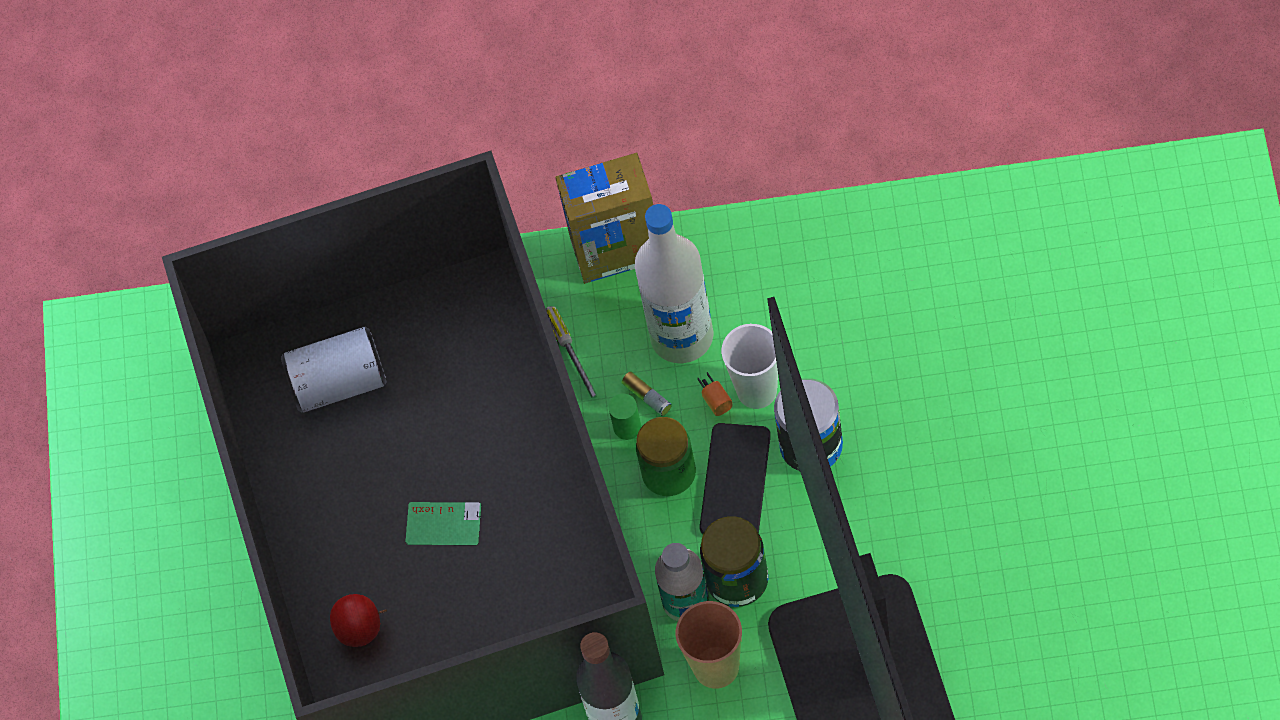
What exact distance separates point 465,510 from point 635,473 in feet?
0.67

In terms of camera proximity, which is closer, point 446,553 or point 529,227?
point 446,553

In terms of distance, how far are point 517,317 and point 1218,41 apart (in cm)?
134.1

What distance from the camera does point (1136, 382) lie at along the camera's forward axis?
14.413ft

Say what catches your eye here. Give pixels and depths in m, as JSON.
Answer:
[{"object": "card", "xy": [443, 523], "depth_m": 4.395}, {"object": "battery", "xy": [646, 393], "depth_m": 4.428}]

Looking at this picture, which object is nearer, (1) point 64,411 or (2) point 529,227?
(1) point 64,411

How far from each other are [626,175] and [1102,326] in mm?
589

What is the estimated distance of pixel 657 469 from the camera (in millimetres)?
4318

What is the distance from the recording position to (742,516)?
435.8 centimetres

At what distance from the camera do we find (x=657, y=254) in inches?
167.72

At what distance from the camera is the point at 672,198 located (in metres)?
5.32

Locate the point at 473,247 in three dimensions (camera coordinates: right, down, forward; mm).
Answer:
(-200, -135, 4524)

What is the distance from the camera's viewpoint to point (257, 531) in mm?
4290

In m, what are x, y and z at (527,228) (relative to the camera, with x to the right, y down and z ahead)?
(-0.159, -0.186, 5.317)

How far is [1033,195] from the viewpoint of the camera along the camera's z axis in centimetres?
451.4

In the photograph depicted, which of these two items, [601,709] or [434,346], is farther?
[434,346]

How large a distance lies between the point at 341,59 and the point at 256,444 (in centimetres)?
113.9

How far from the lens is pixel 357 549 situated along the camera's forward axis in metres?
4.39
